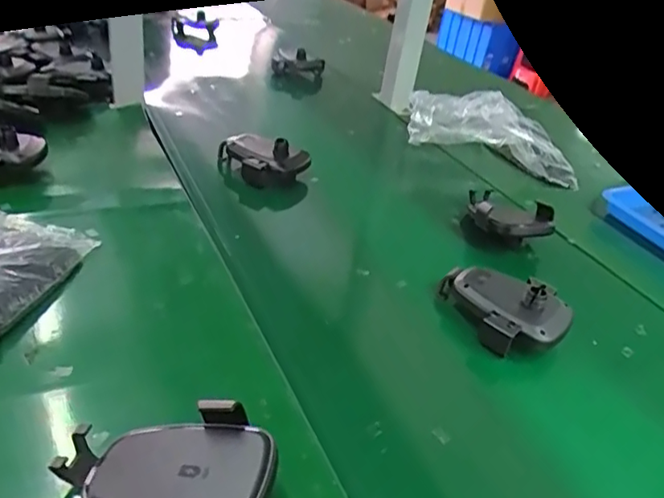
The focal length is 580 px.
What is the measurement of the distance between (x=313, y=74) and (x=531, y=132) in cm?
45.5

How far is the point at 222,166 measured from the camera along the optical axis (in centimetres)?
75.4

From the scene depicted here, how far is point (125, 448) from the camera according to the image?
1.122 ft

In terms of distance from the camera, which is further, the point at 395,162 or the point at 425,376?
the point at 425,376

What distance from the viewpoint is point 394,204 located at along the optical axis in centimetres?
106.5

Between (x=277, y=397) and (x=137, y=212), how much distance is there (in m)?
0.304

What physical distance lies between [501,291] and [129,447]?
1.092 ft

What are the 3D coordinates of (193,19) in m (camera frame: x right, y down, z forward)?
(-0.301, -0.498, 1.254)

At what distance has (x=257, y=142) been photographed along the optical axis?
28.93 inches

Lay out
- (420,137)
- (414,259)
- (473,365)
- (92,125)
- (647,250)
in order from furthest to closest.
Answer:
(414,259) → (420,137) → (92,125) → (647,250) → (473,365)

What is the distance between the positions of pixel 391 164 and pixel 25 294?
0.703 meters

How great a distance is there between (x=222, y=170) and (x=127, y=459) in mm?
479

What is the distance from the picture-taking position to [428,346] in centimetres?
117.2

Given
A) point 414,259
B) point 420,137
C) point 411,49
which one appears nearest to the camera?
point 420,137

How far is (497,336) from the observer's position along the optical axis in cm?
48.9

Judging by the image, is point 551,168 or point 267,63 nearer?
point 551,168

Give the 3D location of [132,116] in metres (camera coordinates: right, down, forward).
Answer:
(-0.301, -0.199, 0.870)

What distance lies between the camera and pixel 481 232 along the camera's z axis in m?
0.665

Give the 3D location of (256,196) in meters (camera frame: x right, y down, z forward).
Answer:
(-0.097, -0.068, 0.747)

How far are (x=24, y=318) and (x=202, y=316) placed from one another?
0.179 meters

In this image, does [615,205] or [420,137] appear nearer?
[615,205]

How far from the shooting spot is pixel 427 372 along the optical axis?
1.172 meters

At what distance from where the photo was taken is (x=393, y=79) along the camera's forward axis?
100.4 cm
